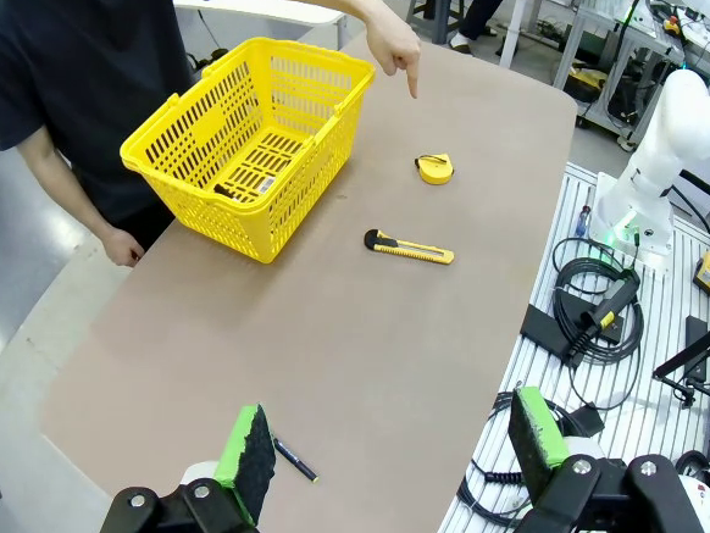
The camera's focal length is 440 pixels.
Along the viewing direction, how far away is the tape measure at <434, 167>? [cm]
around 77.1 cm

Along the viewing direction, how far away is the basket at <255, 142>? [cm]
around 81.4 cm

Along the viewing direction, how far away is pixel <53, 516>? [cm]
around 114.8 cm

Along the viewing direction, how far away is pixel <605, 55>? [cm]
around 217.1 cm

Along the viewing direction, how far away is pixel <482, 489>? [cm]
around 63.3 cm

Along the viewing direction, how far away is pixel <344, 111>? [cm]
around 61.4 cm

